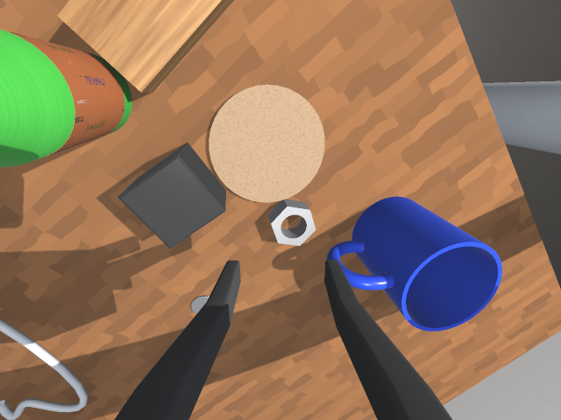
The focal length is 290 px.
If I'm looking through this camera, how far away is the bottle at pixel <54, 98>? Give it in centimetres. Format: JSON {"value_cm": 10}
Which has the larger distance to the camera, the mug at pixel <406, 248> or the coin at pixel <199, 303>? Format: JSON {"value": "coin"}
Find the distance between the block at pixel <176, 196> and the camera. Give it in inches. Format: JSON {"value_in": 7}
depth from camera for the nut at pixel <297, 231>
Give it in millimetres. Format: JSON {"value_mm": 235}
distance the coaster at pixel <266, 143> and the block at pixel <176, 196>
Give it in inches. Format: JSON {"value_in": 3}
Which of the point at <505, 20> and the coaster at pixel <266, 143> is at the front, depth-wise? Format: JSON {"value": "coaster at pixel <266, 143>"}
